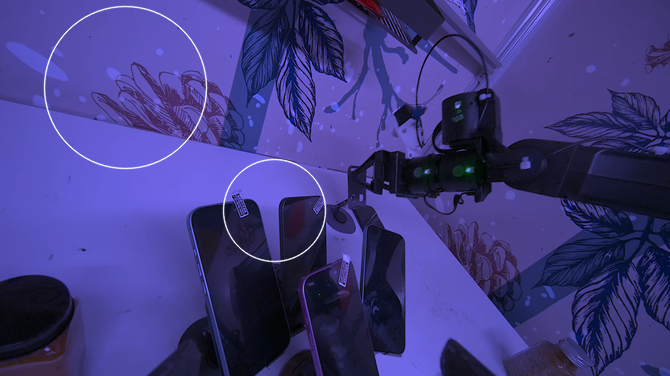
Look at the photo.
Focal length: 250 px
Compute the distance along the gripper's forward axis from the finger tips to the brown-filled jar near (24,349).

Around 2.9 centimeters to go.

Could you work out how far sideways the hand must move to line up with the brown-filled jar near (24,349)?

My estimate is 15.9 centimeters to the left.

